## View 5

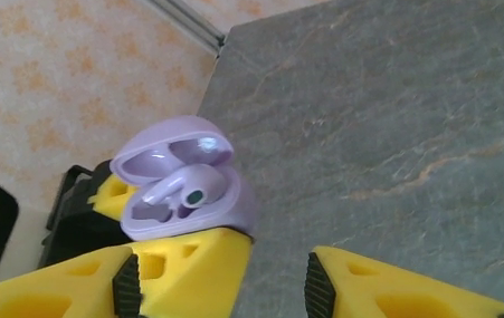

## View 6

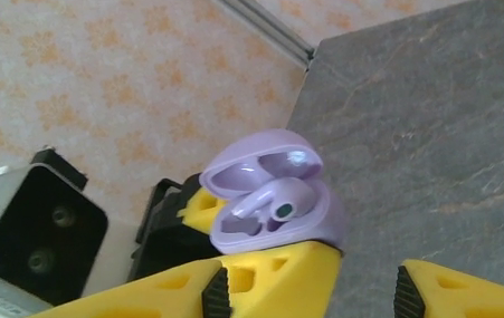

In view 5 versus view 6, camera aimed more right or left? right
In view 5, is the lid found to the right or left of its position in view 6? left
